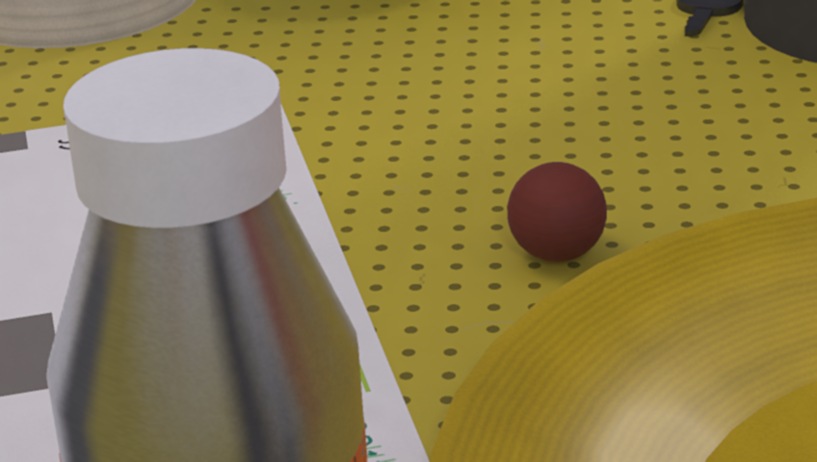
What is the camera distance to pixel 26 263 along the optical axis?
20.47 inches

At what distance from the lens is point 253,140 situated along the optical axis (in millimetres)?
267

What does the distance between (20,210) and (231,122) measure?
29.3 centimetres

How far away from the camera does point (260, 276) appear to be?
27.5cm

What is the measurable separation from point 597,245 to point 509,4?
0.533ft

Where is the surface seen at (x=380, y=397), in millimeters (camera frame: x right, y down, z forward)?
(-7, 39, 457)

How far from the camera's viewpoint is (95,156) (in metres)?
0.27

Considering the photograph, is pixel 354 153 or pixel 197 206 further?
pixel 354 153

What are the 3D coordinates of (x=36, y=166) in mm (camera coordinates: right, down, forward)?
(-108, -19, 568)

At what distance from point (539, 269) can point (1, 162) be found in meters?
0.17

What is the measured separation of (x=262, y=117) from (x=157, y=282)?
0.03 metres

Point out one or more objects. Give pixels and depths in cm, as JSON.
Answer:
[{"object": "ball", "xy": [557, 212], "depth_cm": 49.1}]

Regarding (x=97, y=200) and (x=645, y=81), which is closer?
(x=97, y=200)

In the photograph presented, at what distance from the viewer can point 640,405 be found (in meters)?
0.43

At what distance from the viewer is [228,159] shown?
265 mm

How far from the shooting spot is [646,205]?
1.742 feet

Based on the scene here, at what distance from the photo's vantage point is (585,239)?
49.5 centimetres

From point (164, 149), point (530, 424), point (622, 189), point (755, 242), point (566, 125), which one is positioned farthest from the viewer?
point (566, 125)
